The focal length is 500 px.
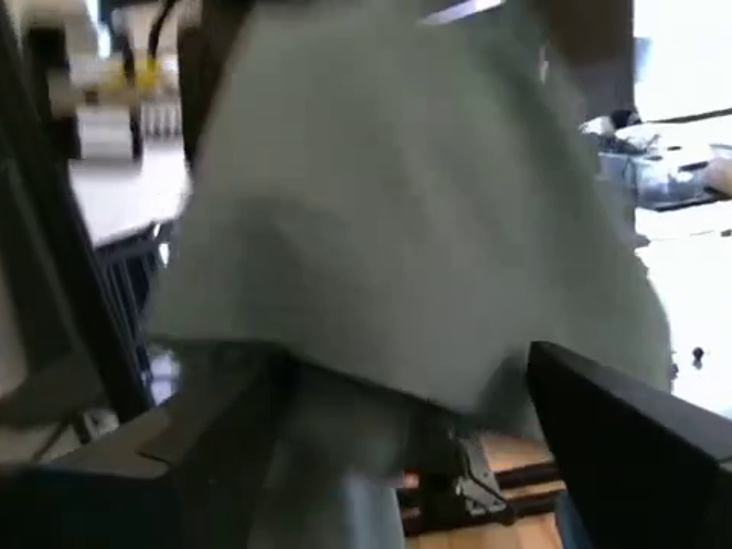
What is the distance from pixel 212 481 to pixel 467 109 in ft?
0.306

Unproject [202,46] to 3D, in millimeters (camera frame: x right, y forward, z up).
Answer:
(-60, 181, 84)

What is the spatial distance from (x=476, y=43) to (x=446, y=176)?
1.47 inches

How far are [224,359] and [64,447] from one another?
2.228m

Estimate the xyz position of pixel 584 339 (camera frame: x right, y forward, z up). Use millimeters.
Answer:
(52, 119, -15)

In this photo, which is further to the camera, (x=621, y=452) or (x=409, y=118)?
(x=409, y=118)

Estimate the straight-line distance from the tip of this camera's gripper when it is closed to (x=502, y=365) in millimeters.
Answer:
22

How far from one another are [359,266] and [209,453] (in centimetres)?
4.7

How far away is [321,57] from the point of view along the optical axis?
0.109 meters

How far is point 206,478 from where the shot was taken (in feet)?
0.218

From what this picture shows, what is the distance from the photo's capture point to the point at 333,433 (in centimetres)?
10.3

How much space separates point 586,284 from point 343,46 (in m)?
0.080

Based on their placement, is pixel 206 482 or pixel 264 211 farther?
pixel 264 211

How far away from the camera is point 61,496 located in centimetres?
3.9

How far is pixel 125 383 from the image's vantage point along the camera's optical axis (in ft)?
1.941

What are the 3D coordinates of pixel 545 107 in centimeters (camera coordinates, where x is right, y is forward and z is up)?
(4.3, 12.0, 4.0)

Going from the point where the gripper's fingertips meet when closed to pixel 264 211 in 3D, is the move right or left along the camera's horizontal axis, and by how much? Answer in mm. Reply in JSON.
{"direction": "left", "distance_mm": 30}

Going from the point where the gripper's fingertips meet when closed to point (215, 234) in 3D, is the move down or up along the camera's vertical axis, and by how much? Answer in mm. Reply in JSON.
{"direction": "up", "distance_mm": 27}

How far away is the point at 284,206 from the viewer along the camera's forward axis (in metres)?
0.101

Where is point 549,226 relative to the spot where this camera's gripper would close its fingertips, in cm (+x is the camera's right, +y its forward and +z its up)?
(3.5, 1.0, 3.1)

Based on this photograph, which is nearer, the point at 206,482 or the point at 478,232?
the point at 206,482

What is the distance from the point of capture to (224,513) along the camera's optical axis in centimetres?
7.3

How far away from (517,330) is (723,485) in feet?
0.191

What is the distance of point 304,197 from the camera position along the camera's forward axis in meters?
0.102

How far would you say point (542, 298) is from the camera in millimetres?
118
